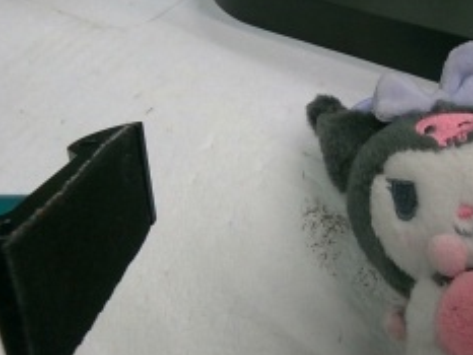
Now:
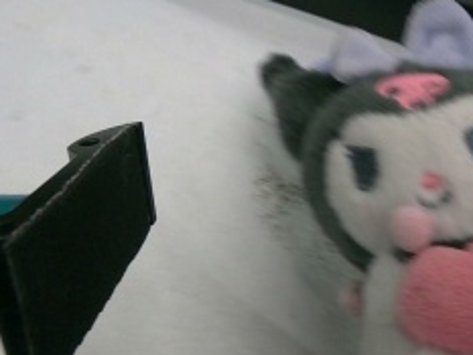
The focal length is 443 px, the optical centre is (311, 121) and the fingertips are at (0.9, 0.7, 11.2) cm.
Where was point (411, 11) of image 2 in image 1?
[447, 54]
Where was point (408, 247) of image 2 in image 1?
[446, 272]
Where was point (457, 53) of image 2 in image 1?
out of view
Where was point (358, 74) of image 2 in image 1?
[397, 113]
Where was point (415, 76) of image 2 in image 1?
[449, 114]
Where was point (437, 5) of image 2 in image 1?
[470, 48]
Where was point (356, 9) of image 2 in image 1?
[396, 52]
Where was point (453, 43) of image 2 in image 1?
out of view
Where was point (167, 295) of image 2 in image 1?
[226, 316]
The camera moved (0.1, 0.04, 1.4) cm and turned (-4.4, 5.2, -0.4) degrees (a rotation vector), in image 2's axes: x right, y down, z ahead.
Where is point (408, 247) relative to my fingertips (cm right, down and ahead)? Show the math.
In image 1: (446, 272)
Lens distortion: small
Without the rotation = (446, 272) rotated by (4.4, -5.2, 0.4) degrees = (400, 233)
Disparity in y = 233 - 247 = -14 px
Pixels from centre = 233 - 121 = 112 px
Depth = (focal length · move down - pixels from centre · move ahead) / disparity = (443 · 0.04 - 112 · 1.4) / (-14) = (17.72 - 156.8) / (-14) = -139.08 / (-14) = 9.9 cm
Right of the camera = (x - centre x) · depth / focal length = (408 - 311) · 9.9 / 443 = 2.2 cm
Down from the camera = (y - centre y) · depth / focal length = (247 - 121) · 9.9 / 443 = 2.8 cm
Offset = (right, down, depth) - fingertips = (2.2, 2.8, 9.9) - (0.9, 0.7, 11.2) = (1.3, 2.1, -1.3) cm
If I closed now, would that point be between the fingertips? maybe
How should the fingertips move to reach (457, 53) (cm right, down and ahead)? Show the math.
In image 1: out of view, so can't triangulate
Depth ≈ 13.3 cm
Right of the camera = (x - centre x) · depth / focal length = (457 - 311) · 13.3 / 443 = 4.4 cm
Down from the camera = (y - centre y) · depth / focal length = (53 - 121) · 13.3 / 443 = -2.0 cm
Offset = (right, down, depth) - fingertips = (4.4, -2.0, 13.3) - (0.9, 0.7, 11.2) = (3.5, -2.7, 2.1) cm
If I closed now, would that point be between the fingertips? no
